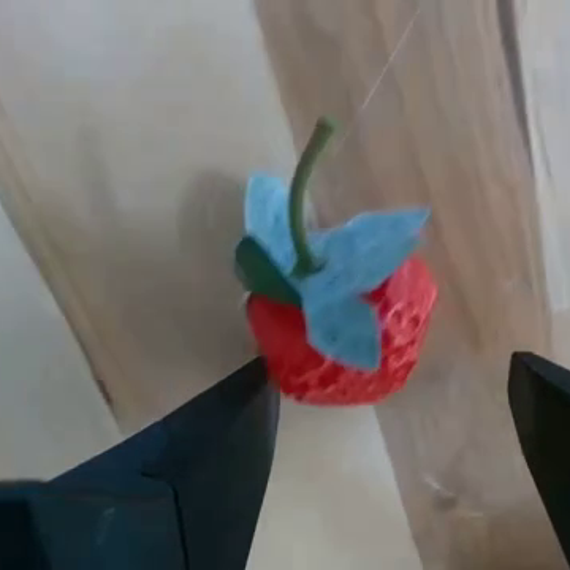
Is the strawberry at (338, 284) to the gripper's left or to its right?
left
